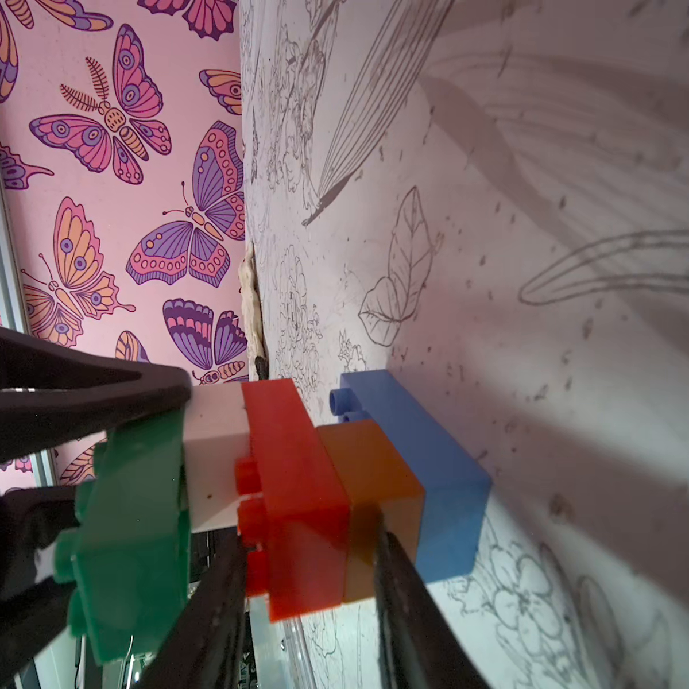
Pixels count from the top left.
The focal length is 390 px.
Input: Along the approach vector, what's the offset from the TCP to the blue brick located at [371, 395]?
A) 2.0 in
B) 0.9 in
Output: A
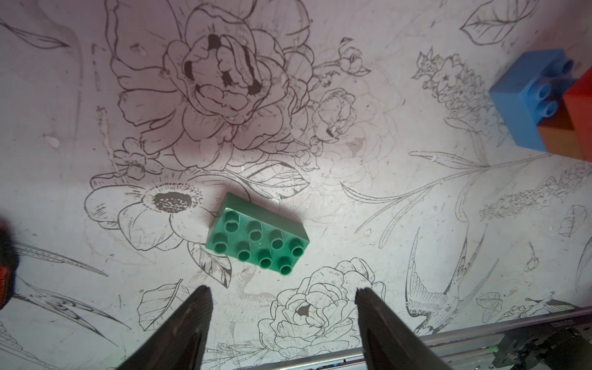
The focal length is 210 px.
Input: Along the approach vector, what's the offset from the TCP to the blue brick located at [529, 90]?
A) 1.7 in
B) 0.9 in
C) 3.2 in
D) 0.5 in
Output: C
